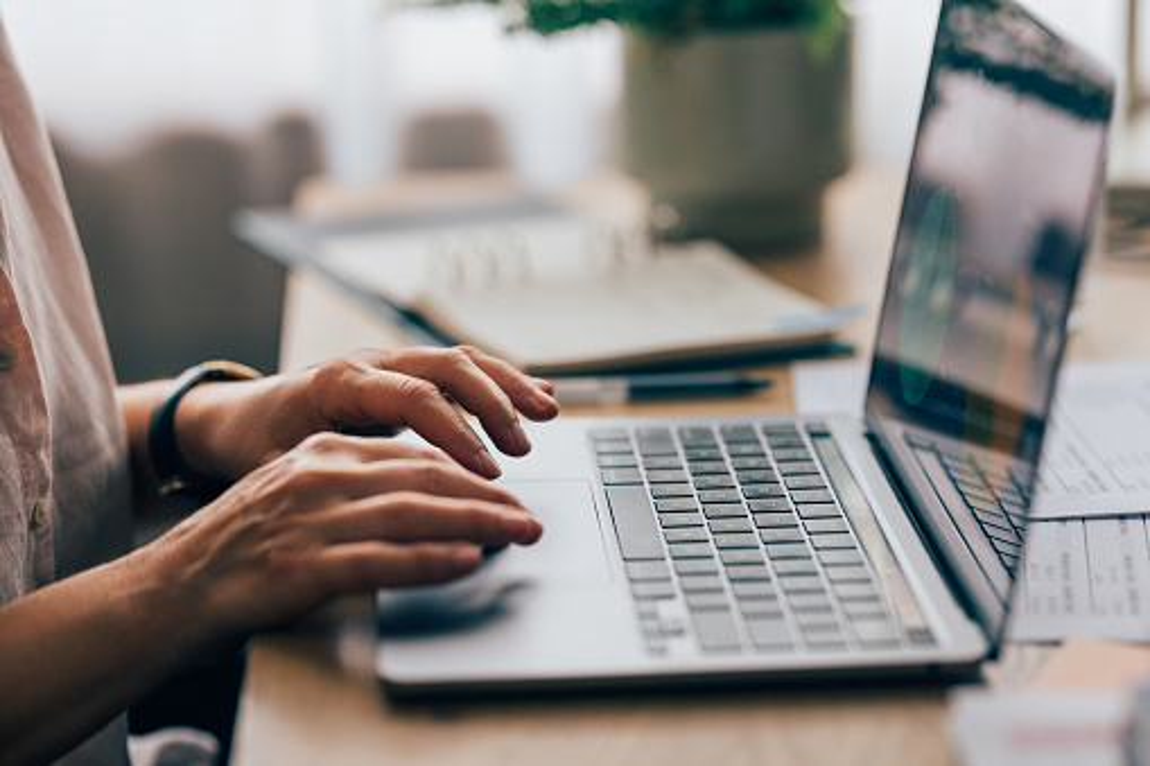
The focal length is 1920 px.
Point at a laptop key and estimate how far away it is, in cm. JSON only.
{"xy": [633, 523], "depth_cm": 72.2}
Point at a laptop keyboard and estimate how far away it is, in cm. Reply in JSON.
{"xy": [742, 541], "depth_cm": 70.3}
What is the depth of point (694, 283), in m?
1.013
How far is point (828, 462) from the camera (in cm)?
77.0
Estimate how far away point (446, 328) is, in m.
0.962
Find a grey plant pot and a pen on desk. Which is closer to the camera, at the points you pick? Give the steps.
Grey plant pot: pixel (737, 132), depth ≈ 107.8 cm
Pen on desk: pixel (656, 387), depth ≈ 88.9 cm
Depths: 88.9 < 107.8
Closer to the camera: pen on desk
